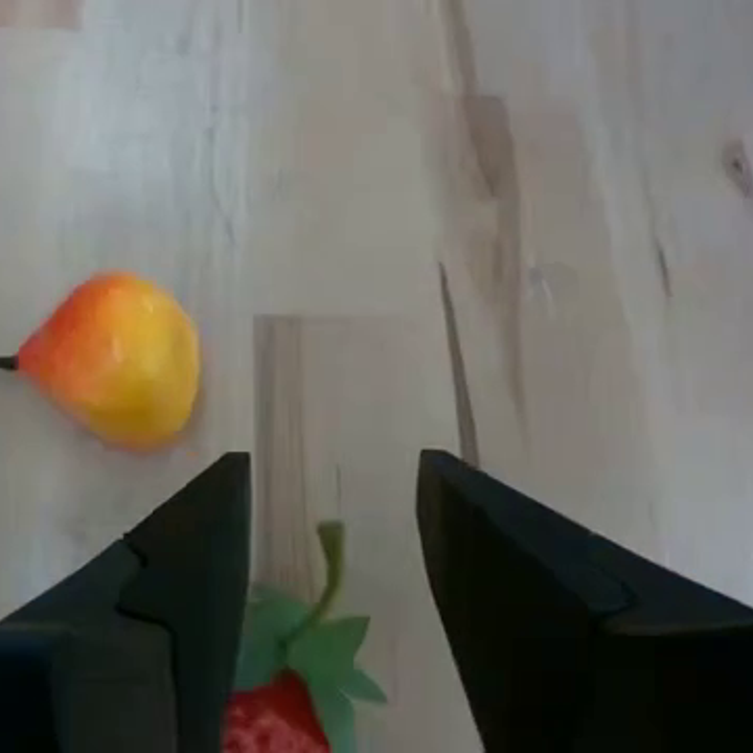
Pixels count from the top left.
Tell me how to nudge the arm so it's aiming right at the orange-yellow fruit at [116, 360]. Use a full sentence.
The horizontal and vertical correction to target the orange-yellow fruit at [116, 360] is 3.9 cm to the left and 1.7 cm up.
The red strawberry at [285, 710] — how much sideways and how much up or down to line up? Use a full sentence.
The in-plane displacement between the gripper axis and the red strawberry at [285, 710] amounts to 1.0 cm to the left and 2.4 cm down.
How far does the hand need to go straight ahead to be even with the orange-yellow fruit at [116, 360]? Use a full sentence.
Moving straight along its axis, the tool tip reaches the level of the orange-yellow fruit at [116, 360] after 1.3 cm.
